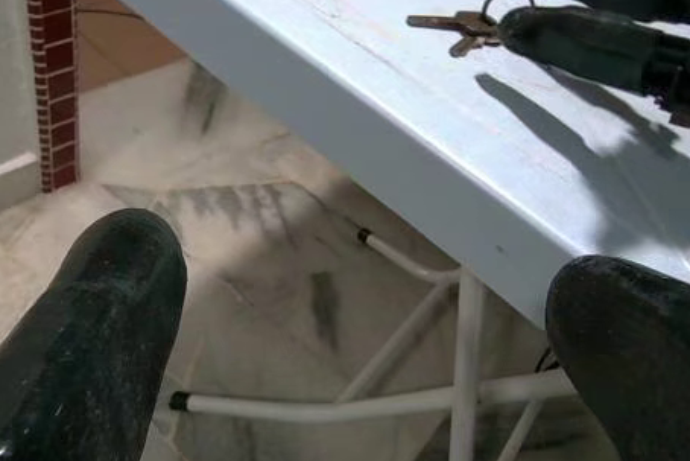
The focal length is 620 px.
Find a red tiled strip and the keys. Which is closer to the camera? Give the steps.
Red tiled strip: pixel (53, 49), depth ≈ 88.2 cm
Keys: pixel (459, 25), depth ≈ 31.3 cm
Comparison: 31.3 < 88.2
Answer: keys
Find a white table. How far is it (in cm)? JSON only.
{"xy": [344, 95], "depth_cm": 26.0}
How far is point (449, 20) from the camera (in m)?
0.312
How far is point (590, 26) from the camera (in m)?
0.245
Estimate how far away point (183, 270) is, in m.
0.102
